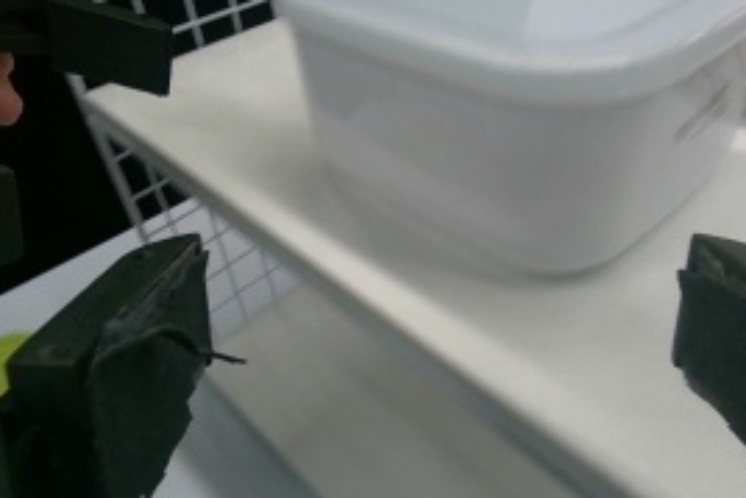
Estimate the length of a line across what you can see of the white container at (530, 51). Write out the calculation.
Real span ≈ 12.7 cm
Edges: (301, 65), (741, 112)
Span in the image = √((741 − 301)² + (112 − 65)²) = 443 px
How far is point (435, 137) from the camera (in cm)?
15.5
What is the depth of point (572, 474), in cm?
12.7
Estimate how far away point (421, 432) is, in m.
0.341
